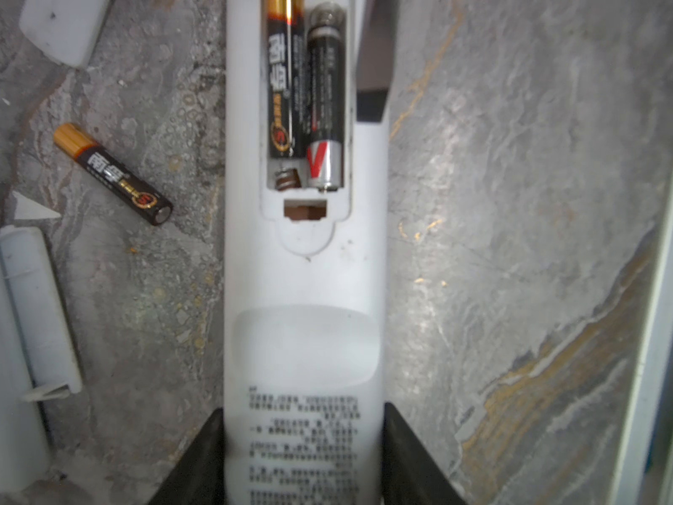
The silver-ended battery @ (325, 97) — depth? Tell me briefly.
7.9 centimeters from the camera.

The surface at (405, 197) — depth? Tell me briefly.
10.2 centimeters from the camera.

The gold-ended battery @ (284, 87) — depth? Tell me briefly.
7.8 centimeters from the camera.

The remote control @ (304, 340) — depth? Tell me briefly.
7.7 centimeters from the camera.

The surface at (404, 361) — depth? Tell me briefly.
10.5 centimeters from the camera.

The surface at (295, 368) — depth? Tell me briefly.
7.7 centimeters from the camera.

how far apart the gold-ended battery @ (284, 87) and the remote control @ (304, 340)
Tell me briefly.
Straight line: 6.5 centimeters.

